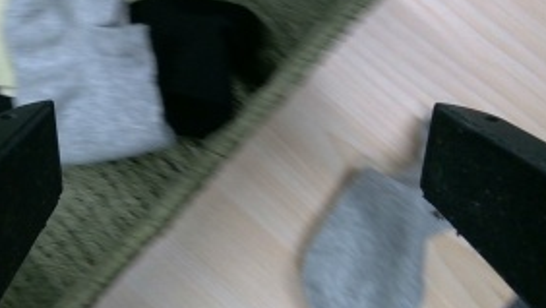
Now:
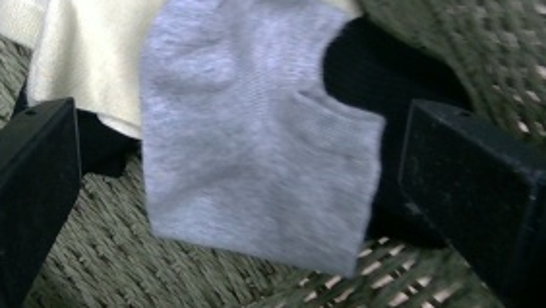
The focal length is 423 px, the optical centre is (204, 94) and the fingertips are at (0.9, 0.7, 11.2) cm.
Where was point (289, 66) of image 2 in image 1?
[97, 17]
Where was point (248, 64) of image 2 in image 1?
[70, 22]
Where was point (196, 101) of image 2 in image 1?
[45, 54]
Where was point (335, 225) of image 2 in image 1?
[141, 106]
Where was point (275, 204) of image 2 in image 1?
[109, 108]
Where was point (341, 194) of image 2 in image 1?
[137, 82]
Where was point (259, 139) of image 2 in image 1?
[86, 66]
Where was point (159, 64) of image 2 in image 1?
[10, 32]
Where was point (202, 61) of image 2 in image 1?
[37, 25]
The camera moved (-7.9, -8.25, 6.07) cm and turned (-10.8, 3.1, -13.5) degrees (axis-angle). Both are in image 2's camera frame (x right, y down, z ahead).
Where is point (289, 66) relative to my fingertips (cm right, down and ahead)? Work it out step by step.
In image 1: (97, 17)
Lens distortion: small
With the camera's turn undone = (97, 17) rotated by (10.8, -3.1, 13.5) degrees = (98, -99)
Disparity in x = 98 − 289 = -191 px
Pixels from centre = 98 − 204 = -106 px
Depth = (focal length × move right − pixels from centre × move ahead) / disparity = (423 × (-7.9) − (-106) × 6.07) / (-191) = (-3341.7 − (-643.42)) / (-191) = -2698.28 / (-191) = 14.1 cm
Right of the camera = (x − centre x) × depth / focal length = (289 − 204) × 14.1 / 423 = 2.8 cm
Down from the camera = (y − centre y) × depth / focal length = (66 − 94) × 14.1 / 423 = -0.9 cm
From the fingertips = (right, down, depth) − fingertips = (2.8, -0.9, 14.1) − (0.9, 0.7, 11.2) = (1.9, -1.6, 2.9) cm
Is that point where the fingertips would close? no
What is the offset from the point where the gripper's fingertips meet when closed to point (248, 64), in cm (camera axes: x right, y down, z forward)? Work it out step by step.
In image 1: (70, 22)
Lens distortion: small
With the camera's turn undone = (70, 22) rotated by (10.8, -3.1, 13.5) degrees = (68, -101)
Disparity in x = 68 − 248 = -180 px
Pixels from centre = 68 − 204 = -136 px
Depth = (focal length × move right − pixels from centre × move ahead) / disparity = (423 × (-7.9) − (-136) × 6.07) / (-180) = (-3341.7 − (-825.52)) / (-180) = -2516.18 / (-180) = 14.0 cm
Right of the camera = (x − centre x) × depth / focal length = (248 − 204) × 14.0 / 423 = 1.5 cm
Down from the camera = (y − centre y) × depth / focal length = (64 − 94) × 14.0 / 423 = -1.0 cm
From the fingertips = (right, down, depth) − fingertips = (1.5, -1.0, 14.0) − (0.9, 0.7, 11.2) = (0.6, -1.7, 2.8) cm
Is that point where the fingertips would close? no
